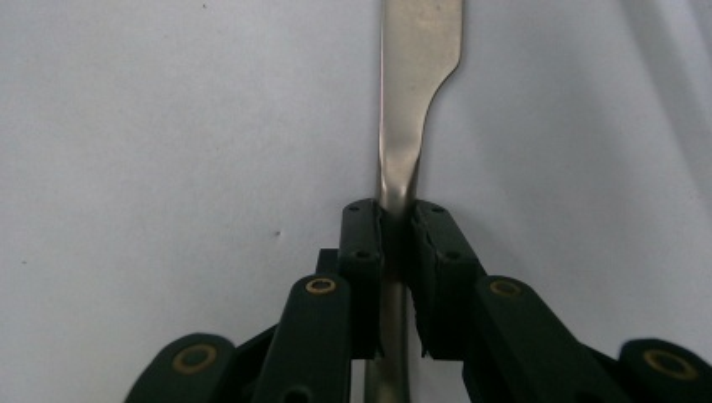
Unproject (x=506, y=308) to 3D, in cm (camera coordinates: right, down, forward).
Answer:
(2.5, 1.8, 6.1)

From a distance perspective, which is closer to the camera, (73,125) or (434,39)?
(434,39)

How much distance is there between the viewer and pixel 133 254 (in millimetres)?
107

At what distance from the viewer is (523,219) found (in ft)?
0.342

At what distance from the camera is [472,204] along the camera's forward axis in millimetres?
103

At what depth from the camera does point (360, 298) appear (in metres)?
0.071

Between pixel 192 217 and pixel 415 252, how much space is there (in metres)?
0.065

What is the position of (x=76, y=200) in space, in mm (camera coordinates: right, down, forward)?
(-80, 0, 104)

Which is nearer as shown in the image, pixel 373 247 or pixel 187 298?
pixel 373 247

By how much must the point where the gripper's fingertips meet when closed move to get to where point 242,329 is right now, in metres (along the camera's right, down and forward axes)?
(-0.044, 0.033, 0.000)

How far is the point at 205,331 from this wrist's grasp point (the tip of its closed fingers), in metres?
0.065

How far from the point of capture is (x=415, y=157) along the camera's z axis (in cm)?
8.4

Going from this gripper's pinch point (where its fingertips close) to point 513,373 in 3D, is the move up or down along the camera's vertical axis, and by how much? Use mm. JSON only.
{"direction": "down", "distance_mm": 18}

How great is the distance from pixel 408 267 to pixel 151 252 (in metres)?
0.076

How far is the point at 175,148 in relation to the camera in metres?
0.101

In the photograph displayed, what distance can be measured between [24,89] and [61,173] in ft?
0.077

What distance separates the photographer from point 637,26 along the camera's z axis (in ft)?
0.307

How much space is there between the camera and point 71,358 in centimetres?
11.5

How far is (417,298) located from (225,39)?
3.17 inches

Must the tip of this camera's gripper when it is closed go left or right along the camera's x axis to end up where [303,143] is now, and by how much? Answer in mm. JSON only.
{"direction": "left", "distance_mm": 23}

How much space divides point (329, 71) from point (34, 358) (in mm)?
128

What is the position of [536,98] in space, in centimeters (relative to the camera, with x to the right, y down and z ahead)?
(4.8, -2.8, 9.7)

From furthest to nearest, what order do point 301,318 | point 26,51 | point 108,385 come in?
point 108,385
point 26,51
point 301,318

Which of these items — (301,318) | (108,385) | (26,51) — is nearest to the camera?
(301,318)

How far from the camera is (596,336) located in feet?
0.368
